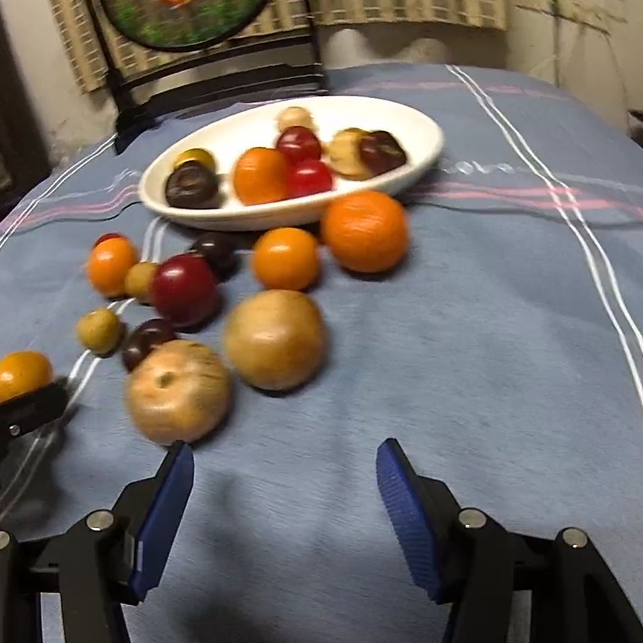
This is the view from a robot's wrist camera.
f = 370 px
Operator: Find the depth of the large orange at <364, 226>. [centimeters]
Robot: around 17.6 centimeters
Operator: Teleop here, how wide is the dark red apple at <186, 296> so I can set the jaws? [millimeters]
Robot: around 36 millimeters
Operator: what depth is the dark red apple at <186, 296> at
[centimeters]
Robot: around 18.3 centimeters
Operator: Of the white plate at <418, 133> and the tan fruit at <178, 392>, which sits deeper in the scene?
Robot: the white plate
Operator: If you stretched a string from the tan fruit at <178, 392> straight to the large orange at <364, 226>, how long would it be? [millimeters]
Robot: around 118 millimeters
